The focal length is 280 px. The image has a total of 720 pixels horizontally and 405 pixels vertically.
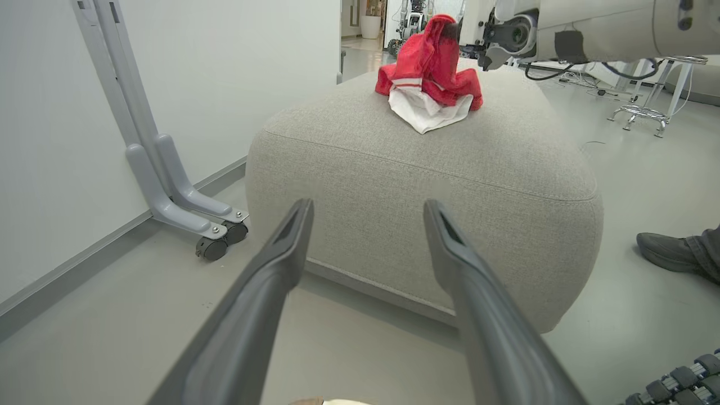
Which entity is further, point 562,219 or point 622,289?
point 622,289

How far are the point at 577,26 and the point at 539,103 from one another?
0.250 m

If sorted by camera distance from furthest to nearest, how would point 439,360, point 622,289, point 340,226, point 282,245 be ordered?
point 622,289 > point 439,360 > point 340,226 > point 282,245

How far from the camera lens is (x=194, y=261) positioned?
2.014 ft

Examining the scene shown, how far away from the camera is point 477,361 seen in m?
0.064

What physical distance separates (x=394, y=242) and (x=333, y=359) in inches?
9.60

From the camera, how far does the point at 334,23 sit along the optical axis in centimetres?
123.3

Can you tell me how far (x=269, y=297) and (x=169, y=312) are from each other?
0.594 metres

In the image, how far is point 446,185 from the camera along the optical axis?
0.352 metres

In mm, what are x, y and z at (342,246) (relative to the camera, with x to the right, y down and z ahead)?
(-29, 84, 438)

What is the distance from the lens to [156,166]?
0.620 m

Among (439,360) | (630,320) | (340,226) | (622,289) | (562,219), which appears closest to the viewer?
(562,219)

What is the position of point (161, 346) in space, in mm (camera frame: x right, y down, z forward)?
(-343, 264, 457)

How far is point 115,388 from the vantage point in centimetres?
39.6

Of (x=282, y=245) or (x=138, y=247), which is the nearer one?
(x=282, y=245)

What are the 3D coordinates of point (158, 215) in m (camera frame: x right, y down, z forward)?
(-0.475, 0.053, 0.632)

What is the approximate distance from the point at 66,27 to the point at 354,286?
2.152 feet

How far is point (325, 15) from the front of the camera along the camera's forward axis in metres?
1.145

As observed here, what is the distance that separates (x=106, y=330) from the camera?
468 mm

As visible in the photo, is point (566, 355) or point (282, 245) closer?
point (282, 245)

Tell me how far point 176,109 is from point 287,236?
729 millimetres

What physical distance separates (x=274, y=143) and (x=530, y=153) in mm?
371

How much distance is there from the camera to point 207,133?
2.427ft
